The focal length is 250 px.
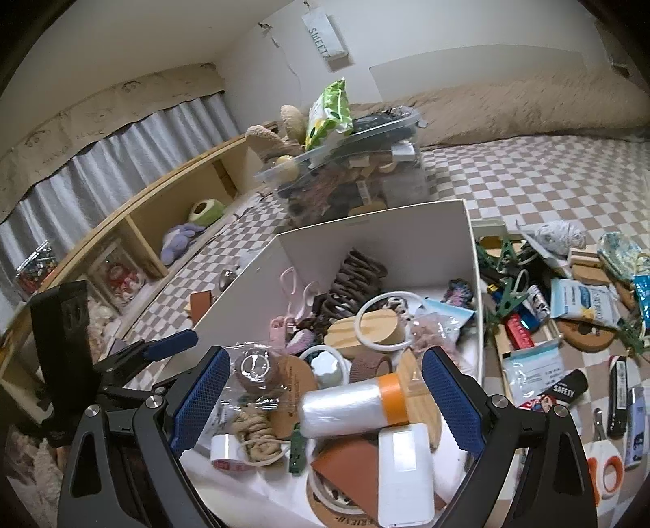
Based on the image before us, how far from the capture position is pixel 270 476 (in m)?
0.190

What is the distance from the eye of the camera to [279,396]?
0.764 ft

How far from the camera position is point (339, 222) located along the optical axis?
0.309 m

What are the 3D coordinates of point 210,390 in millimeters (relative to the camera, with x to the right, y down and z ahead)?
(-47, 45, 86)

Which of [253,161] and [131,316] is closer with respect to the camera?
[131,316]

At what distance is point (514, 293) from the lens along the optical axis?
211 millimetres

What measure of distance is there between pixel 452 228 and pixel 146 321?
738 millimetres

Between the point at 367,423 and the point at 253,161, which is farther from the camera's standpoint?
the point at 253,161

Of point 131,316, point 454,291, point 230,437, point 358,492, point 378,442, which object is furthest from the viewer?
point 131,316

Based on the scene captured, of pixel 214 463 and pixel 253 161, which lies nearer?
pixel 214 463

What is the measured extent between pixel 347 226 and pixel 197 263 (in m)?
0.623

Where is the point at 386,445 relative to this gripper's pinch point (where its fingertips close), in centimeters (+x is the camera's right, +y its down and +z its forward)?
(4.4, 8.9, 2.7)

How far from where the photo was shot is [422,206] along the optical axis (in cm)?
25.1

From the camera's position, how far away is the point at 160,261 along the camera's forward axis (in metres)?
0.693

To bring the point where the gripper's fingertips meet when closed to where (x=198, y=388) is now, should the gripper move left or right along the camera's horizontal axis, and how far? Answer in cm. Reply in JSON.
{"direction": "left", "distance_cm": 4.9}

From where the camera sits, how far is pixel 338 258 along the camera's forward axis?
342mm

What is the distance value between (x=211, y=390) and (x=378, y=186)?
50.2 centimetres

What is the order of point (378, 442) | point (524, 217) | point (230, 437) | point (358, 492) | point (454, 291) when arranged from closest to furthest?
point (358, 492)
point (378, 442)
point (230, 437)
point (454, 291)
point (524, 217)

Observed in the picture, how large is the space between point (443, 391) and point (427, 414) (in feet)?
0.363

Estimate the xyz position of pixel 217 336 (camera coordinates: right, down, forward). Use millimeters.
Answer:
(-127, 66, 266)

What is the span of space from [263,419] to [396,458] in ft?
0.427

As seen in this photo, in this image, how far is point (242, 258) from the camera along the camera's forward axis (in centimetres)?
54.0

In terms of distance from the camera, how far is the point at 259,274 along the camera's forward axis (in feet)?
1.087

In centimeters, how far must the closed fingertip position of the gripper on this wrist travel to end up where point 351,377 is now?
10.3

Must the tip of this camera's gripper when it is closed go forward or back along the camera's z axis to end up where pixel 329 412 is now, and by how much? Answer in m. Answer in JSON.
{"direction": "forward", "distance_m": 0.040}

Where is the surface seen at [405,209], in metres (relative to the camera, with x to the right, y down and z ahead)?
(0.087, -0.078, 0.263)
